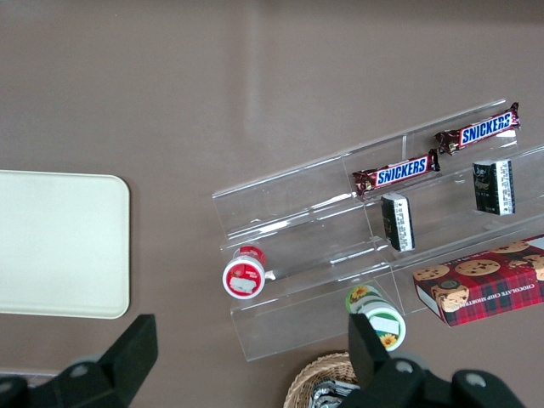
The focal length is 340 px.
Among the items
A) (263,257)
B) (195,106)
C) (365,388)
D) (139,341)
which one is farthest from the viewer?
(195,106)

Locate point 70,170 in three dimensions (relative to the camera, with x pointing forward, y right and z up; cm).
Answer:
(59.3, -36.2, 5.4)

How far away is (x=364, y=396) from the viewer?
88mm

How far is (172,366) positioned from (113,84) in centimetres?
51.2

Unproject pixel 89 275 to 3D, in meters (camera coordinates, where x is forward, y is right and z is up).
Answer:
(0.609, -0.337, -0.134)

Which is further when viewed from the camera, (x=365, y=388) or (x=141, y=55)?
(x=141, y=55)

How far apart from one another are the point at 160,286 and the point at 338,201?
1.153ft

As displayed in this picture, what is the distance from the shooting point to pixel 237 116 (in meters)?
0.573

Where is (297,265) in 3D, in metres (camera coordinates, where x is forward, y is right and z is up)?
(0.591, 0.035, -0.112)

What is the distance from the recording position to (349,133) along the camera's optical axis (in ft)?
1.880

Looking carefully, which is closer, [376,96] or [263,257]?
[263,257]

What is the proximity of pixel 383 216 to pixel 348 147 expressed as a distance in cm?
14.6

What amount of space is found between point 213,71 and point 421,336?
58.9 cm

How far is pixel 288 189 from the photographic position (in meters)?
0.579

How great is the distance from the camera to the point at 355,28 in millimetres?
558

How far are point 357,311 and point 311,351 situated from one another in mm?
294

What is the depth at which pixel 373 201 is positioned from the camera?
556 mm

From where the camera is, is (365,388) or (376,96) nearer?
(365,388)

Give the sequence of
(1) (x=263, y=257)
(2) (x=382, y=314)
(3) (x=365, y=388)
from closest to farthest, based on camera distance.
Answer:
(3) (x=365, y=388), (2) (x=382, y=314), (1) (x=263, y=257)

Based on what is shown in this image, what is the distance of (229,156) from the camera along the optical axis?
58.1 centimetres

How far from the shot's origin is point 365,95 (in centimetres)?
56.8

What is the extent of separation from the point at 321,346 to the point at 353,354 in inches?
20.60

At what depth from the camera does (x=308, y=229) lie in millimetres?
585
